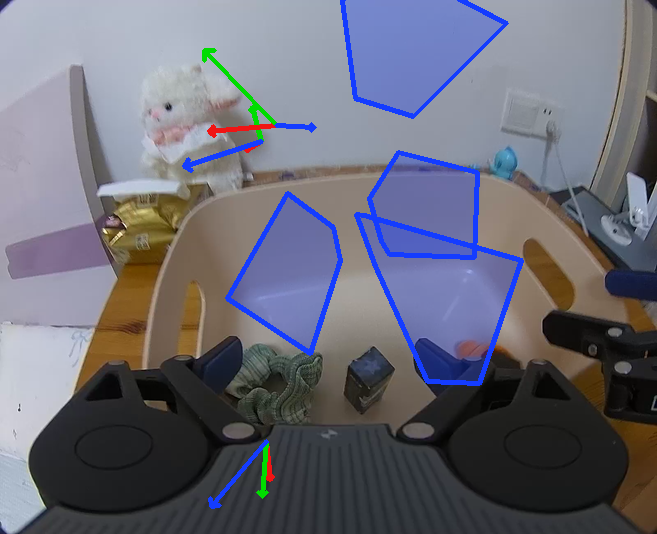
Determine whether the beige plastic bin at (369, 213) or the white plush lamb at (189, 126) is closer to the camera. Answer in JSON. {"estimate": "beige plastic bin"}
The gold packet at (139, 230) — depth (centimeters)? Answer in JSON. {"estimate_cm": 31.6}
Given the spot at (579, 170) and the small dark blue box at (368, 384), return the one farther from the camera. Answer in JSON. {"estimate": "spot at (579, 170)"}
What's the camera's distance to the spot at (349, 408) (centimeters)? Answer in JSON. {"estimate_cm": 21.5}
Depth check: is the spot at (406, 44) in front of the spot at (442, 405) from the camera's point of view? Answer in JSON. {"estimate": false}
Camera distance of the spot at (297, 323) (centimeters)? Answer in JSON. {"estimate_cm": 27.6}
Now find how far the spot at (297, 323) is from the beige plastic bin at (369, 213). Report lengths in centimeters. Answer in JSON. {"estimate_cm": 11.8}
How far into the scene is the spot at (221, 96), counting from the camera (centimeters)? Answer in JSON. {"estimate_cm": 34.6}
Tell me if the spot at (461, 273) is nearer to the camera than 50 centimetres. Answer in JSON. {"estimate": true}
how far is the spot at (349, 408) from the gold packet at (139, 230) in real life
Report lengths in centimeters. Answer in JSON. {"estimate_cm": 30.3}
